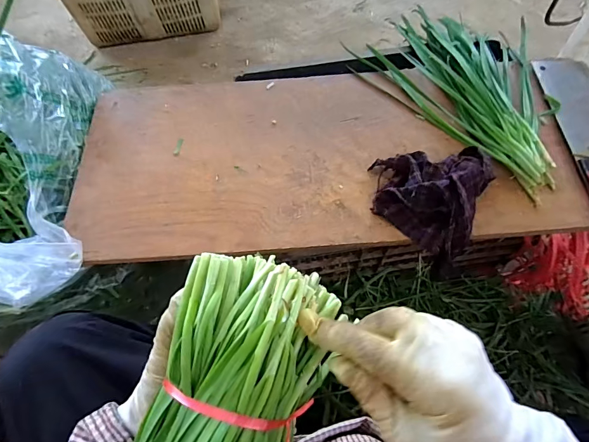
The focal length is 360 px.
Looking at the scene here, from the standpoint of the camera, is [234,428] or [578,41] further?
[578,41]

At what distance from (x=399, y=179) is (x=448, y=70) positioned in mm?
212

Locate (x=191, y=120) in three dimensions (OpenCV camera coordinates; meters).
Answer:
(-0.160, -0.156, 0.556)

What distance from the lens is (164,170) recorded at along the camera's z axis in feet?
1.696

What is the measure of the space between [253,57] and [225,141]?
63.5 cm

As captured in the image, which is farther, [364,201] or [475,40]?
[475,40]

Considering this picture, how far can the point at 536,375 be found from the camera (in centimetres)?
60.1

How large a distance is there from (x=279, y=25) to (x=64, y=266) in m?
0.989

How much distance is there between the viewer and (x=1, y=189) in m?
0.464

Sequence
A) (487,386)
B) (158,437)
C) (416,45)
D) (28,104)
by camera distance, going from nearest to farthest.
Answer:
(487,386)
(158,437)
(28,104)
(416,45)

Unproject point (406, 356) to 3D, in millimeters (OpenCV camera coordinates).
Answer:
(58, 71, 188)

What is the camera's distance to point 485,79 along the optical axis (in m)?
0.531

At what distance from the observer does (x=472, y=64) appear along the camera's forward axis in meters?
0.552

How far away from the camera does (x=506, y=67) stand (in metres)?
0.581

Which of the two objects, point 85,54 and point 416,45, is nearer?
point 416,45

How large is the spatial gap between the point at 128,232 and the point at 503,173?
1.657ft

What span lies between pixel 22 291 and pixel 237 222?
23.9cm

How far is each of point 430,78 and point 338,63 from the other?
15.5cm

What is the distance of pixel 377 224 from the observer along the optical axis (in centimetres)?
46.5

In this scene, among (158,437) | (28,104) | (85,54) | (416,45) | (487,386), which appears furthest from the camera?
(85,54)

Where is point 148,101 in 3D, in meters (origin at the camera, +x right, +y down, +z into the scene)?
(-0.236, -0.193, 0.579)

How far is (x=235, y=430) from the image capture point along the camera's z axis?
19.9 cm

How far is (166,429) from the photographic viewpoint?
21.0 centimetres
